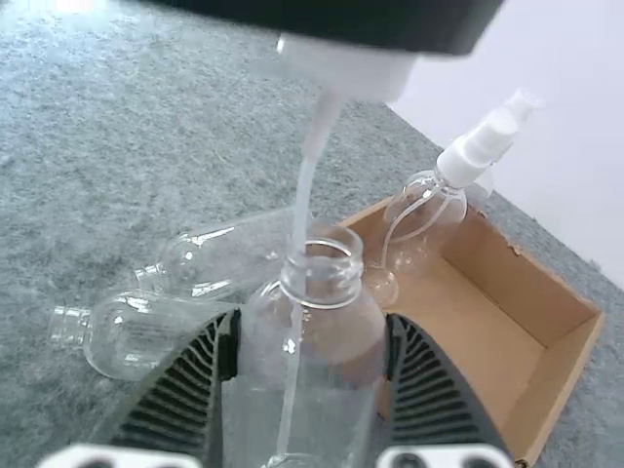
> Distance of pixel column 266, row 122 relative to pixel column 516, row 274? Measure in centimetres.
Approximately 25.8 centimeters.
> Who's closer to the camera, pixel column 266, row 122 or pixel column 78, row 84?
Pixel column 78, row 84.
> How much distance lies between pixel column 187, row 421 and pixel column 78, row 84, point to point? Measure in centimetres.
Approximately 36.3 centimeters.
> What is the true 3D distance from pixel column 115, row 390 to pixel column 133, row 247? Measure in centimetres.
Approximately 9.2 centimeters.
